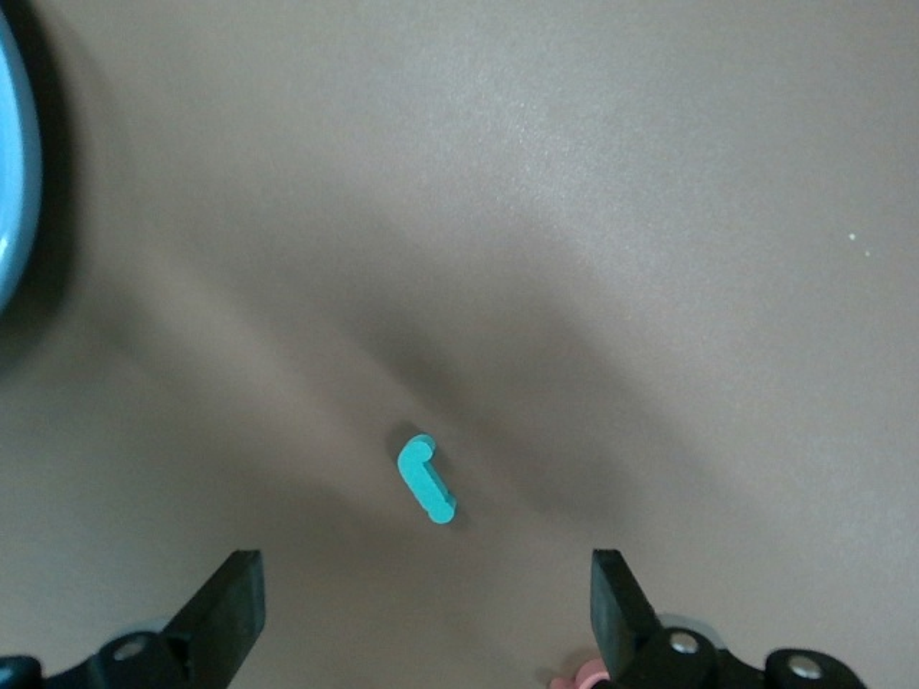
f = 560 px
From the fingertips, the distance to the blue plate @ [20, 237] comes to 6.6 in.
